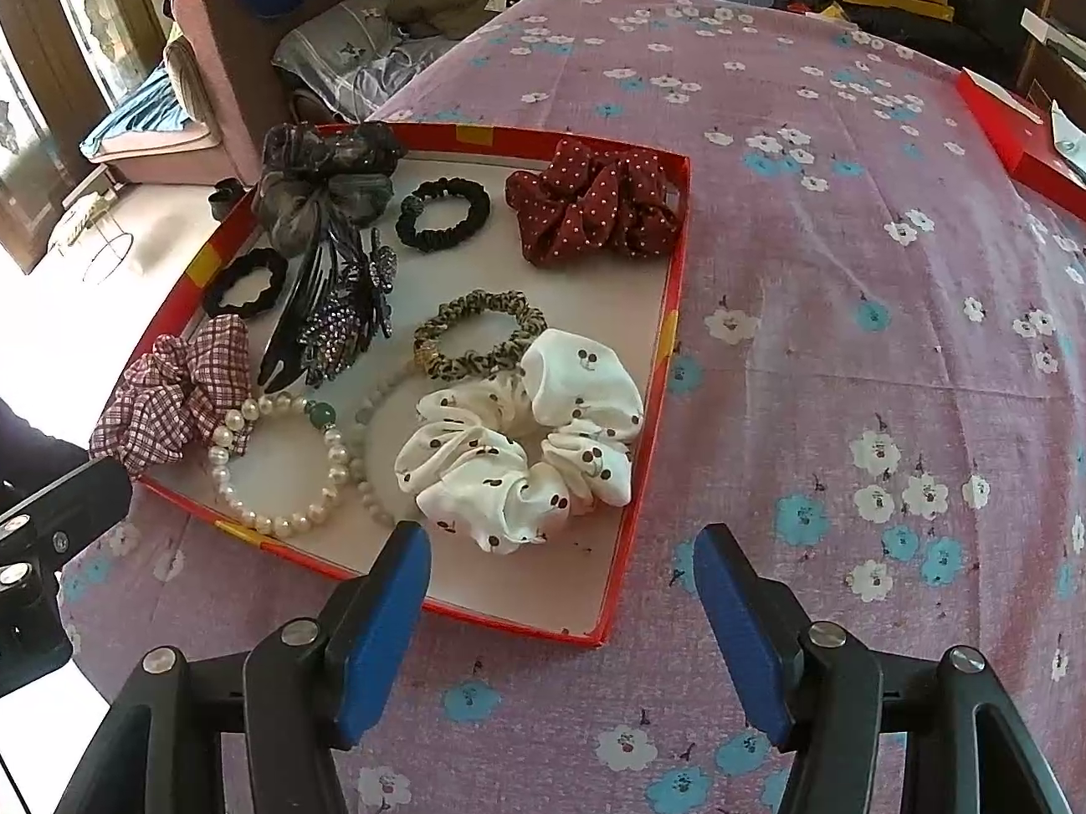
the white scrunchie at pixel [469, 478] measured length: 3.5 inches
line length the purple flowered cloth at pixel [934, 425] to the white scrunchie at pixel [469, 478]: 8.9 inches
